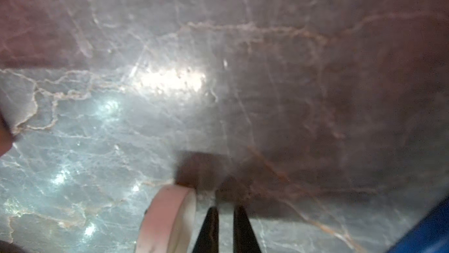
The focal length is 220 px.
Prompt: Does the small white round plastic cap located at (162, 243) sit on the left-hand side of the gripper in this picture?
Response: yes

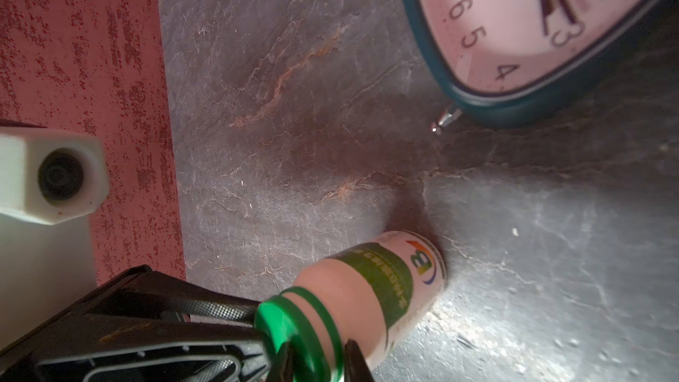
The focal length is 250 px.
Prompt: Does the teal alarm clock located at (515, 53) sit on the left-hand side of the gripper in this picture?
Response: no

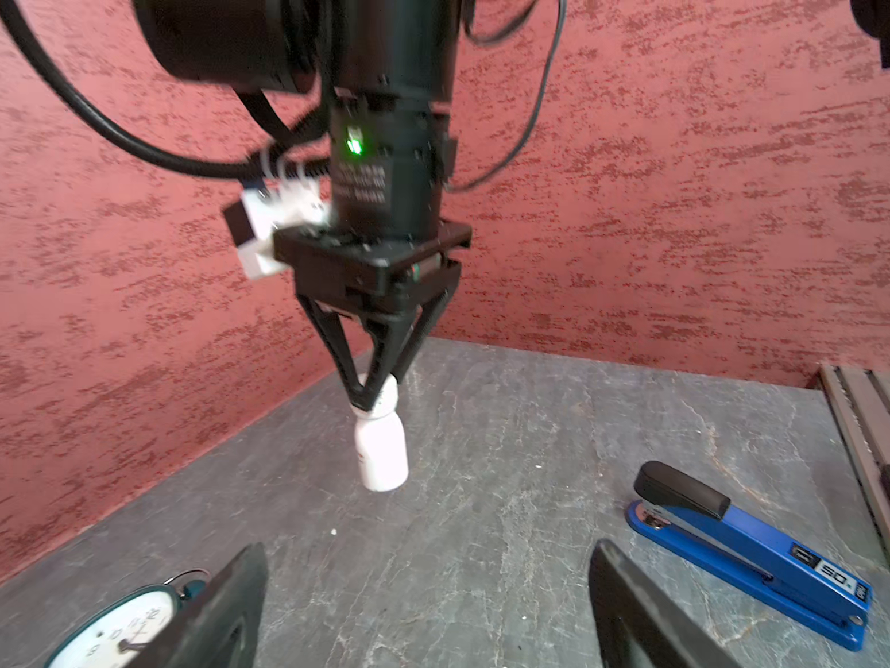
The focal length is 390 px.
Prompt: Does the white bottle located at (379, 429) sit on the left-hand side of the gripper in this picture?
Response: yes

